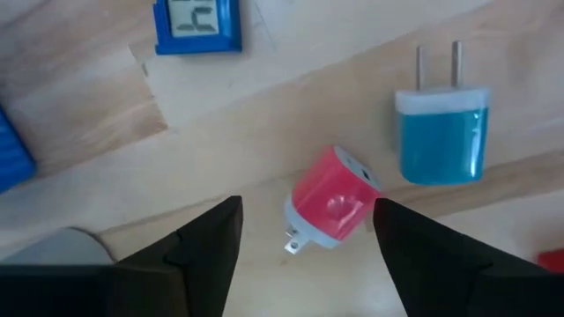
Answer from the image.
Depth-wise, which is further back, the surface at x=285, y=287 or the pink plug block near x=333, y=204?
My answer is the surface at x=285, y=287.
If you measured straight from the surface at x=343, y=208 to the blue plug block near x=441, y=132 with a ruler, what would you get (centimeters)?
Roughly 4.6 centimeters in a straight line.
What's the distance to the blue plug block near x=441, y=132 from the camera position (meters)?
Depth: 0.102 meters.
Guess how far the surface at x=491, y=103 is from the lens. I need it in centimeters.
Depth: 12.3 centimeters.
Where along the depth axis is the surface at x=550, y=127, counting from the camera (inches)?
Somewhere near 4.8 inches.
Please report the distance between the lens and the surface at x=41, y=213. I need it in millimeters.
Somewhere near 185 millimeters.
